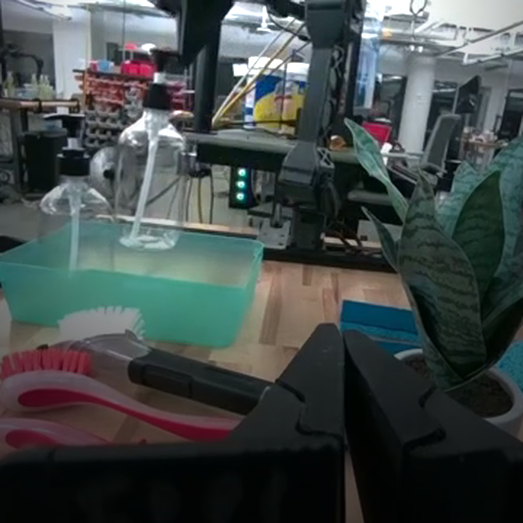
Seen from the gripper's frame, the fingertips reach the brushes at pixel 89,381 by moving 174 millimetres to the left, 149 millimetres down and 208 millimetres forward.
